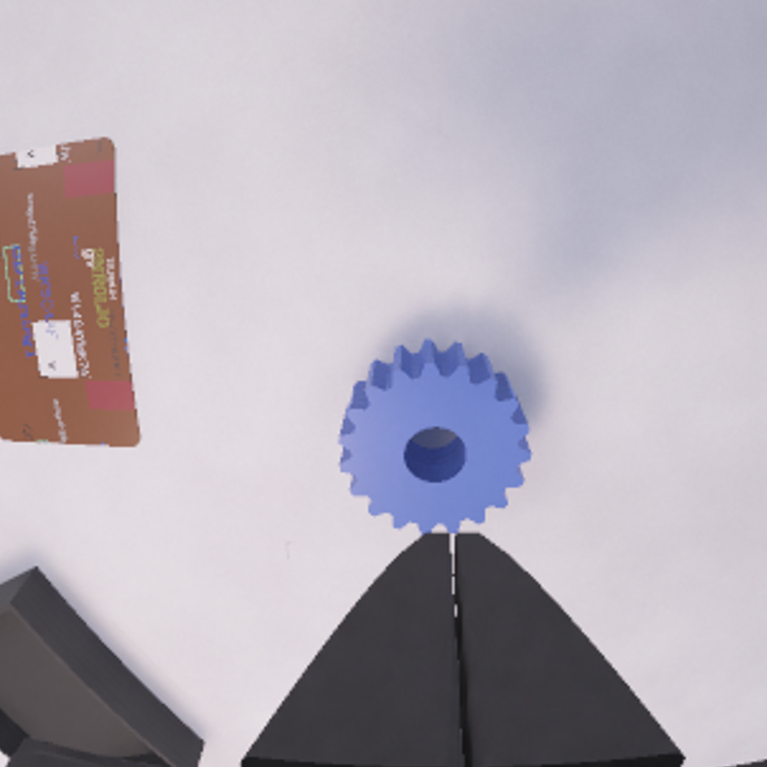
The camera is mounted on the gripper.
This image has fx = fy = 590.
- distance, fingertips to the gear: 4 cm
- distance, fingertips to the tray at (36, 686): 22 cm
- Wrist image vertical direction from the gripper's centerline for the card: up
- sideways move to the card: left: 11 cm
